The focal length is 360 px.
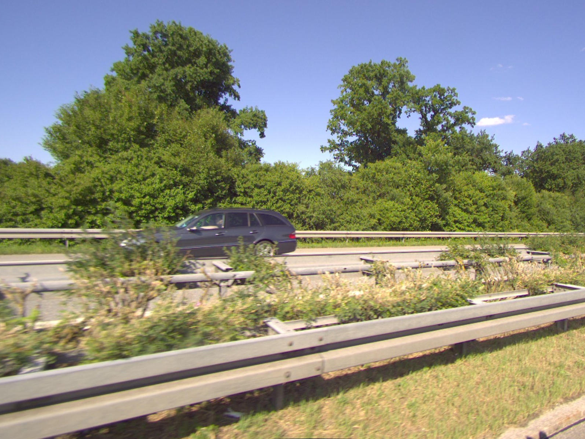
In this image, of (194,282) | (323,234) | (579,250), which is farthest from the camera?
(323,234)

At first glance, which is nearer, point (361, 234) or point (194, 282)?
point (194, 282)

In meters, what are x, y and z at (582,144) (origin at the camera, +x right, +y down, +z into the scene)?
(45.29, -11.28, 53.40)

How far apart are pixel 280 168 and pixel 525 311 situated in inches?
701

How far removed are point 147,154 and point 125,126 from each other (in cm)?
156

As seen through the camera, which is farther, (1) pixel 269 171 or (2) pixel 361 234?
(1) pixel 269 171

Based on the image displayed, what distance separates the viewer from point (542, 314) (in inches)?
139

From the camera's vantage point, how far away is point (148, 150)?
1790 centimetres

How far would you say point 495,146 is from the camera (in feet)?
152

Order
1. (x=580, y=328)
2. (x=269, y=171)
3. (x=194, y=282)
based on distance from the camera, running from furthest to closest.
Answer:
(x=269, y=171) → (x=580, y=328) → (x=194, y=282)

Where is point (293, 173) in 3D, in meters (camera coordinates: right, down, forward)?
(0.07, -2.40, 19.66)

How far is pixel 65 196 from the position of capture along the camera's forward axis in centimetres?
1471

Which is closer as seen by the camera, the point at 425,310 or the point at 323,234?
the point at 425,310

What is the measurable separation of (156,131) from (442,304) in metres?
19.4

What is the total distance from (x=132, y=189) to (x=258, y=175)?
5977 millimetres

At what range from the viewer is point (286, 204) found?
18.9 m

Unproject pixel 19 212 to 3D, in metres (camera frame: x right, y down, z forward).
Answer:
(-10.38, -0.26, 14.51)

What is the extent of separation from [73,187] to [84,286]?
13.5 m

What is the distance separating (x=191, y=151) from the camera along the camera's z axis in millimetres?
17847

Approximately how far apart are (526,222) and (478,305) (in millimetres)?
33973

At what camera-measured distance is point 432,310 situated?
10.5 ft

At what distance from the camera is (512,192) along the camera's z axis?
30915 millimetres

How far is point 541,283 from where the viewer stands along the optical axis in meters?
4.11
